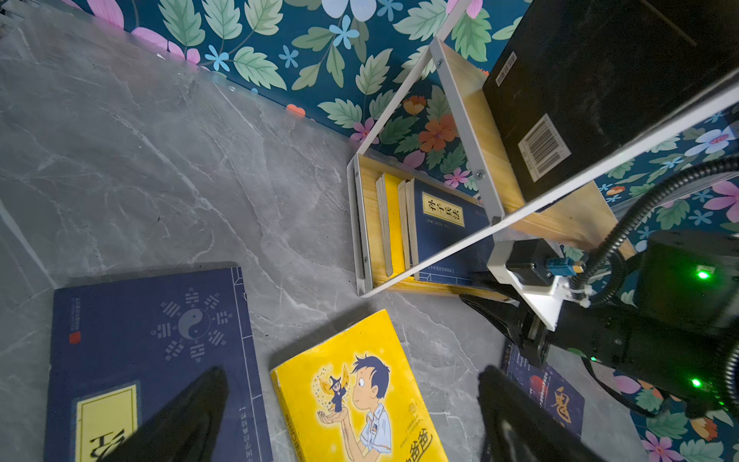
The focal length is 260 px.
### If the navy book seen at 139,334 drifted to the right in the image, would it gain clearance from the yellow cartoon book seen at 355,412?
No

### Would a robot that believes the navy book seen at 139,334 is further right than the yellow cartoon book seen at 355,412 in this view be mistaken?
Yes

